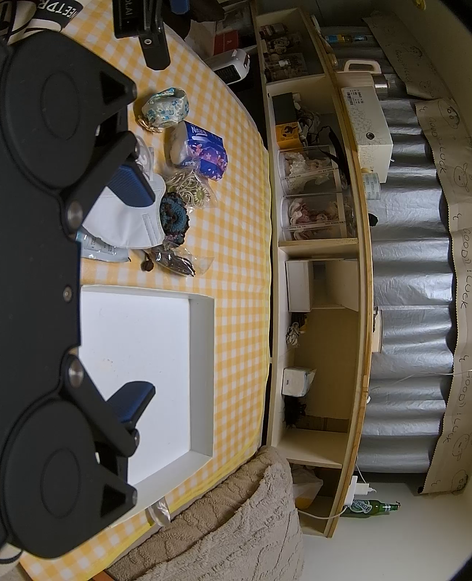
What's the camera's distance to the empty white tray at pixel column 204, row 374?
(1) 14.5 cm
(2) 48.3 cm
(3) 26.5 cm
(2) 48.3 cm
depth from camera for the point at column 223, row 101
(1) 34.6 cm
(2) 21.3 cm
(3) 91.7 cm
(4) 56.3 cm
(4) 56.3 cm
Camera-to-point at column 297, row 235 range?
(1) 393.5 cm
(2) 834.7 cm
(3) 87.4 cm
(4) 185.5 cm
(3) 87.4 cm
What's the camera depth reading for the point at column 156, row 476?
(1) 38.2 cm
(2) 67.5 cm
(1) 38.2 cm
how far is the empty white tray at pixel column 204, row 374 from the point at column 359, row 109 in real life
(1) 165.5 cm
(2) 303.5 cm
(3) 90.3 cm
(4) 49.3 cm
(3) 90.3 cm
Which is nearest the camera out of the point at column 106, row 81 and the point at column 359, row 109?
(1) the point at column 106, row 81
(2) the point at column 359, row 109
(1) the point at column 106, row 81
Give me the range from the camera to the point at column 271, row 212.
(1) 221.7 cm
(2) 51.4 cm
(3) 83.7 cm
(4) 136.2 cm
(3) 83.7 cm
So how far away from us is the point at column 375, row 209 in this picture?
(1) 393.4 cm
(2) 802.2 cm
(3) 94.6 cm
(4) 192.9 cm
(3) 94.6 cm
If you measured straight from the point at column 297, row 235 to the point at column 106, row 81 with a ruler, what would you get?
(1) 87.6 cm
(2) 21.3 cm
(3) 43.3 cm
(1) 87.6 cm
